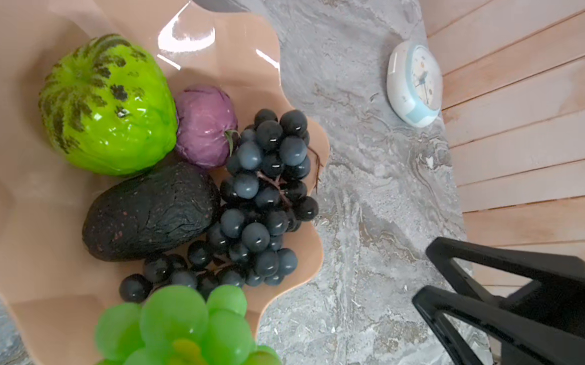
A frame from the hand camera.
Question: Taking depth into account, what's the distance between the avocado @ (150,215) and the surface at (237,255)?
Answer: 6.1 centimeters

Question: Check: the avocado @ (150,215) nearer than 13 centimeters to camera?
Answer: no

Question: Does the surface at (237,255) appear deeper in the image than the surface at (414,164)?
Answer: no

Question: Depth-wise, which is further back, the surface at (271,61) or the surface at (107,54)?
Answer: the surface at (271,61)

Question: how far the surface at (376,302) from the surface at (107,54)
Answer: 36.2 centimeters

